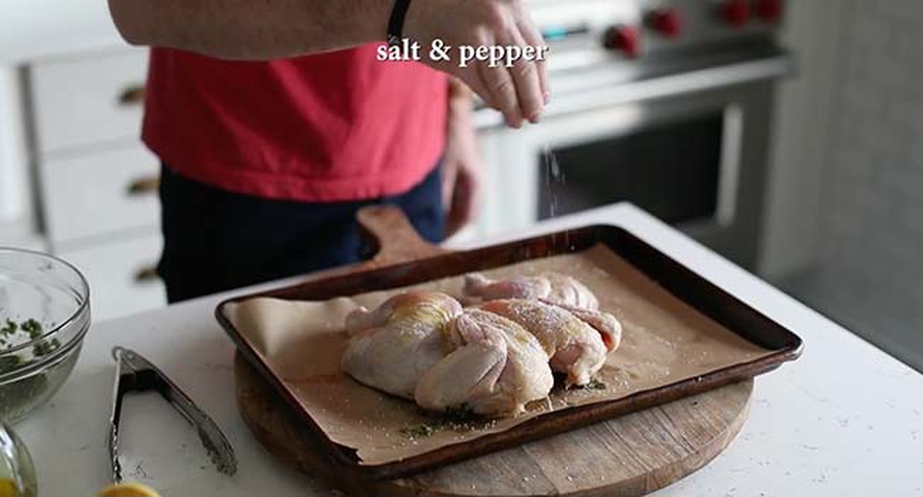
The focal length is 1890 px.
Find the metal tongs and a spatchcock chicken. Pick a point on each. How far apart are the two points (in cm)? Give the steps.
Metal tongs: at (175, 396), depth ≈ 175.9 cm
Spatchcock chicken: at (482, 344), depth ≈ 166.2 cm
Offset across the image ≈ 28.9 cm
Depth offset = 175.9 − 166.2 = 9.7 cm
Distance = √(offset across the image² + depth offset²) = √(28.9² + 9.7²) = 30.5 cm
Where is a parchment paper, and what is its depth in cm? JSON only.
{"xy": [389, 421], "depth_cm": 167.6}
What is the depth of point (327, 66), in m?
2.13
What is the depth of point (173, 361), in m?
1.85
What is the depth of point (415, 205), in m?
2.25
